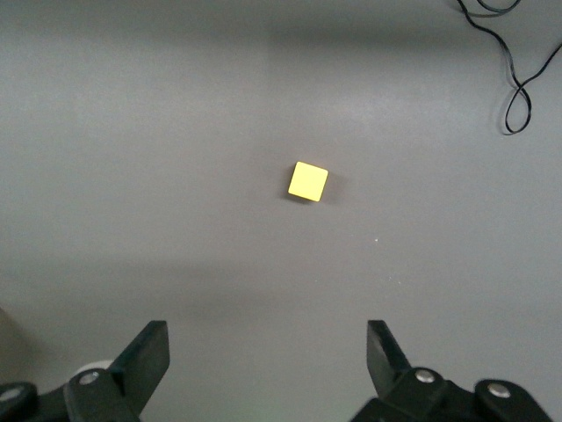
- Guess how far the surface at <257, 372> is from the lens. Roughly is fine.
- About 62 cm.
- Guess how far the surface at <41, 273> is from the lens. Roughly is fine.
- About 61 cm.
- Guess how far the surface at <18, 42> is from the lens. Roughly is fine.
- About 56 cm.
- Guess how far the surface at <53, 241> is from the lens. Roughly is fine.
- About 60 cm.
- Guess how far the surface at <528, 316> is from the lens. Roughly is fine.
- About 59 cm.
